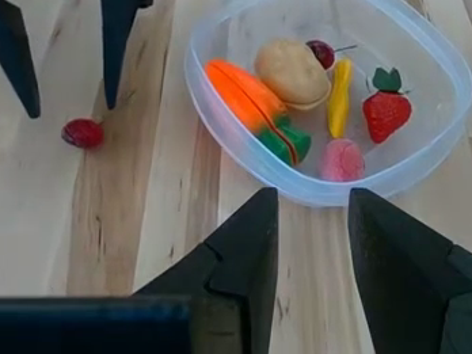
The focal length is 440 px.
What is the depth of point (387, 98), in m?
0.300
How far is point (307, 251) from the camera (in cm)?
26.7
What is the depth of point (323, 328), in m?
0.246
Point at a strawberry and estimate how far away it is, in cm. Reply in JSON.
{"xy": [388, 109], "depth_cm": 29.6}
